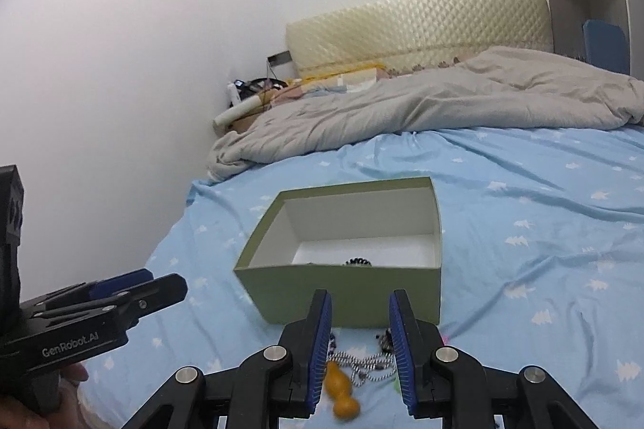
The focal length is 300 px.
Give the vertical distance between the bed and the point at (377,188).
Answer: 0.090 m
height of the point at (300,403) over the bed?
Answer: 0.243 m
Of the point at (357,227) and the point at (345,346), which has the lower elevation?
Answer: the point at (345,346)
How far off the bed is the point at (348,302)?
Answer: 0.051 m
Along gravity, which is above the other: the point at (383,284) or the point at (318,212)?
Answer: the point at (383,284)
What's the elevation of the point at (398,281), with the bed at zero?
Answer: 0.085 m
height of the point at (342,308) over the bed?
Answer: 0.040 m
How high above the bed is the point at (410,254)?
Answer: 0.000 m
